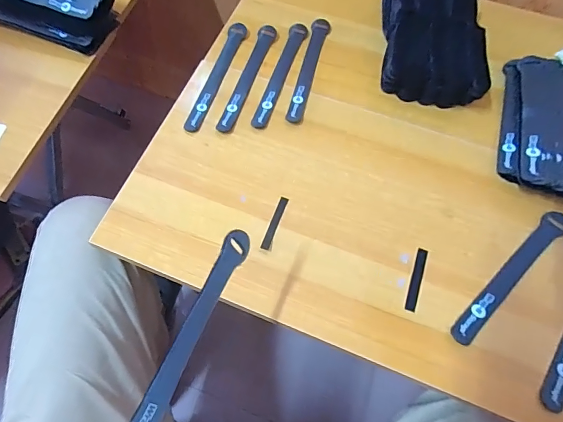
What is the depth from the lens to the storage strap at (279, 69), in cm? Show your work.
Opposite edges: (302, 24), (255, 128)
Actual size across the view ≈ 15.5 cm
Apparent size = √((302 − 255)² + (128 − 24)²) = 114 px
Focal length ≈ 390 px
Depth = focal length × actual size ÷ apparent size = 390 × 15.5 ÷ 114 = 53.0 cm
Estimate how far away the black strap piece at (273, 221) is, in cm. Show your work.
Opposite edges: (284, 197), (264, 250)
Actual size across the view ≈ 6.2 cm
Apparent size = √((284 − 264)² + (250 − 197)²) = 57 px
Depth = focal length × actual size ÷ apparent size = 390 × 6.2 ÷ 57 = 42.4 cm
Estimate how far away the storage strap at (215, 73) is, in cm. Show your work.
Opposite edges: (242, 23), (187, 131)
Actual size across the view ≈ 16.4 cm
Apparent size = √((242 − 187)² + (131 − 23)²) = 121 px
Depth = focal length × actual size ÷ apparent size = 390 × 16.4 ÷ 121 = 52.9 cm
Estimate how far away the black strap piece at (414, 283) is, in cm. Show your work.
Opposite edges: (423, 249), (409, 311)
Actual size across the view ≈ 6.5 cm
Apparent size = √((423 − 409)² + (311 − 249)²) = 64 px
Depth = focal length × actual size ÷ apparent size = 390 × 6.5 ÷ 64 = 39.6 cm
